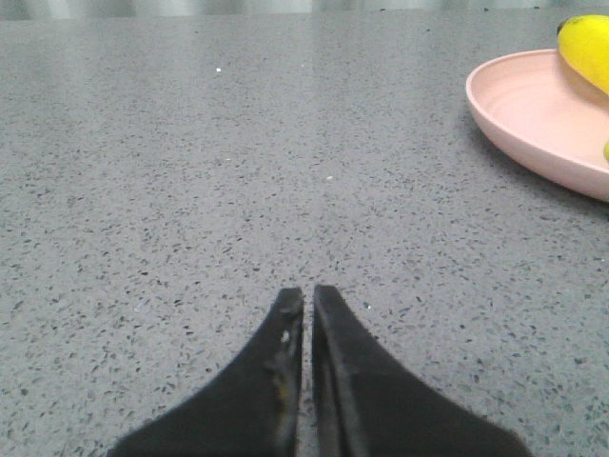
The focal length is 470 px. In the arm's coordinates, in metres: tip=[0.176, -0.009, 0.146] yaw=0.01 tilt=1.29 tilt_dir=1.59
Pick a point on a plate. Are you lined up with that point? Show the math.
Plate: at (533, 114)
Spot straight below the gripper: (298, 433)
Error right in the picture ≈ 0.156 m
Error up in the picture ≈ 0.220 m
Picture right, in the arm's axes = (cos(yaw), sin(yaw)) = (cos(0.01), sin(0.01)) = (1.000, 0.010)
Picture up, in the arm's axes = (-sin(yaw), cos(yaw)) = (-0.010, 1.000)
Move = error right * picture right + error up * picture up = 0.156 * (1.000, 0.010) + 0.220 * (-0.010, 1.000) = (0.154, 0.222) m
Goal = tip + move = (0.176, -0.009) + (0.154, 0.222) = (0.330, 0.213) m
Distance to move = sqrt(0.154^2 + 0.222^2) = 0.270 m
Lined up (within 0.02 m)? 0.270 >= 0.02, so no
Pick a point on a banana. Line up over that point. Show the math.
Banana: at (585, 49)
Spot straight below the gripper: (298, 433)
Error right in the picture ≈ 0.186 m
Error up in the picture ≈ 0.242 m
Picture right, in the arm's axes = (cos(yaw), sin(yaw)) = (cos(0.01), sin(0.01)) = (1.000, 0.010)
Picture up, in the arm's axes = (-sin(yaw), cos(yaw)) = (-0.010, 1.000)
Move = error right * picture right + error up * picture up = 0.186 * (1.000, 0.010) + 0.242 * (-0.010, 1.000) = (0.184, 0.244) m
Goal = tip + move = (0.176, -0.009) + (0.184, 0.244) = (0.360, 0.235) m
Distance to move = sqrt(0.184^2 + 0.244^2) = 0.306 m
Lined up before the move (within 0.02 m)? 0.306 >= 0.02, so no
